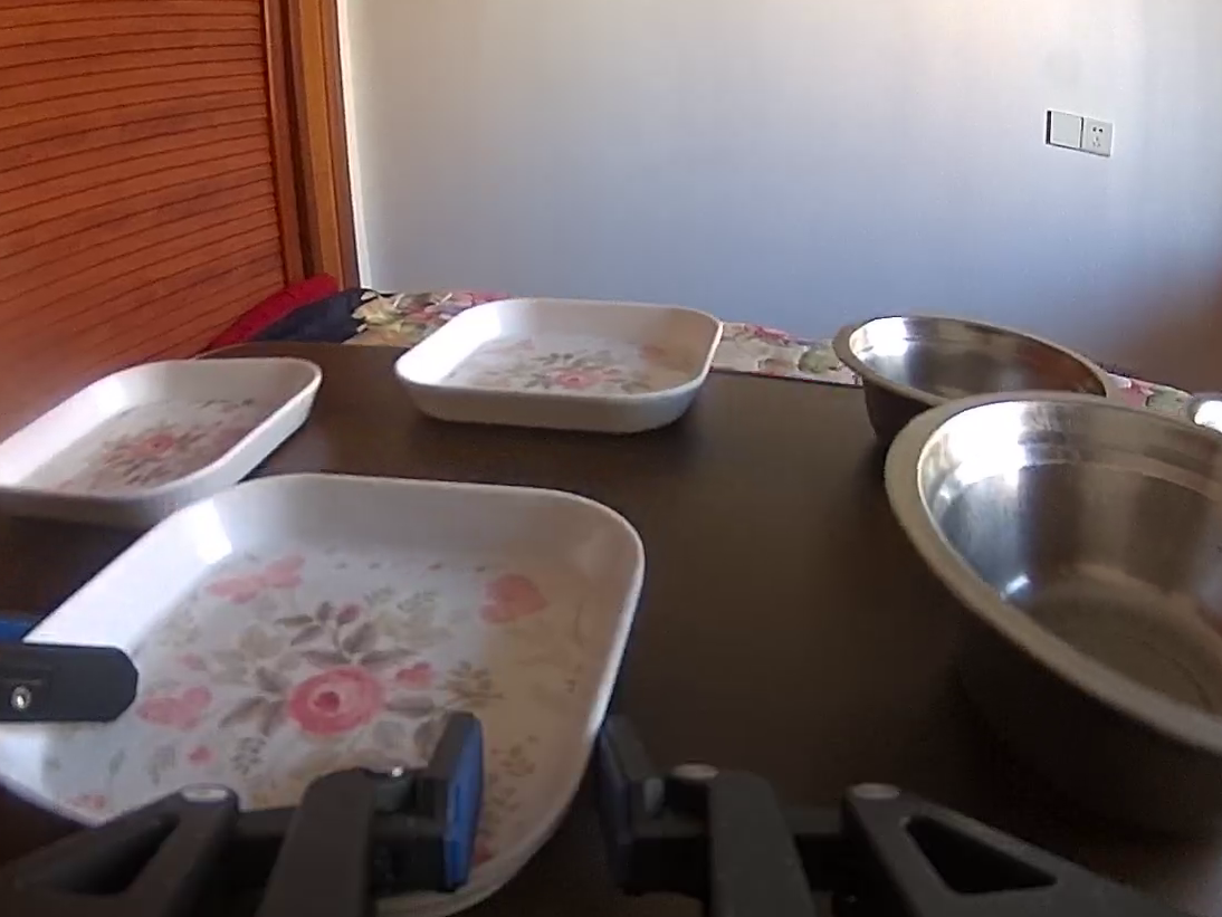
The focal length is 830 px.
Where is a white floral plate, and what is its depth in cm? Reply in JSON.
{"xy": [519, 360], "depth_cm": 43.4}
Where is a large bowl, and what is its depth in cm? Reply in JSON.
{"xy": [1190, 632], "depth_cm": 21.2}
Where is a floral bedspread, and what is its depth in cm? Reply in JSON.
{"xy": [395, 320], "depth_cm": 134.5}
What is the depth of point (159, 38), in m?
0.873
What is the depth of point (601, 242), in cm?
204.3
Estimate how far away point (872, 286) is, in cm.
184.5
